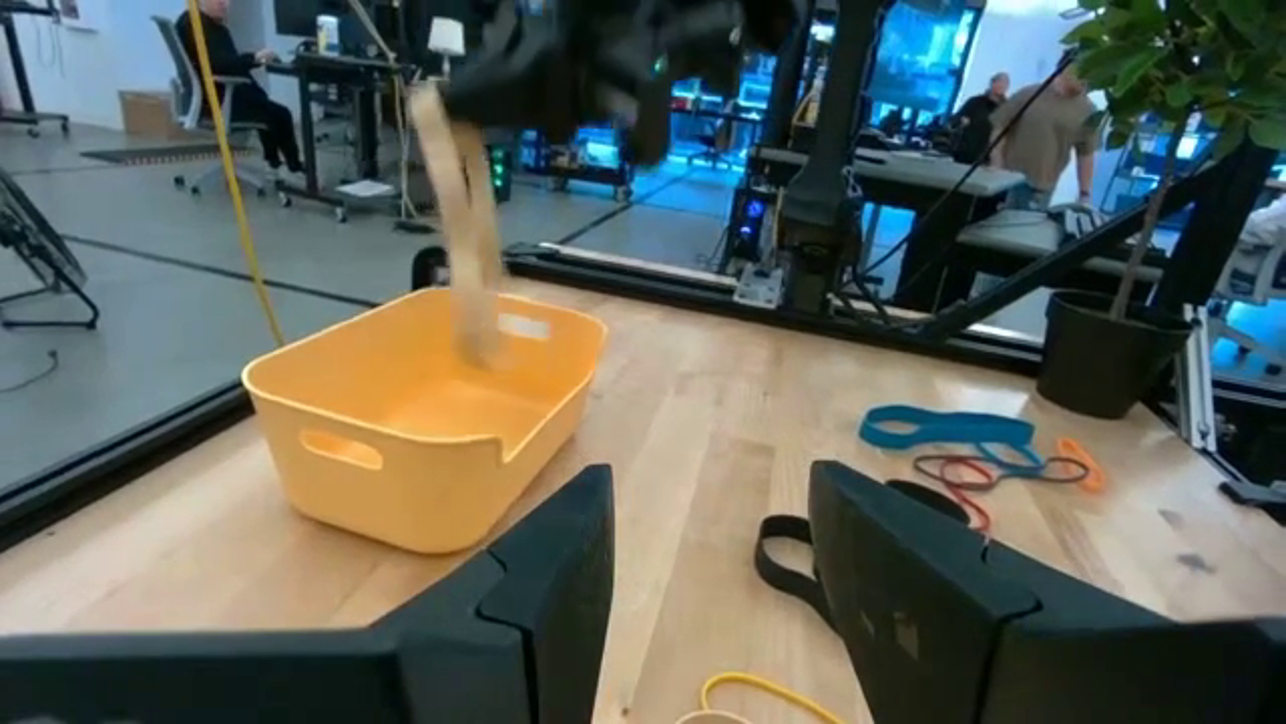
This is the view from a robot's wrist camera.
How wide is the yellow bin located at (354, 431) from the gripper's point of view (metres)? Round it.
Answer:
About 0.21 metres.
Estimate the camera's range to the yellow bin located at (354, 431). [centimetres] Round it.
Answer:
The depth is 29 centimetres.
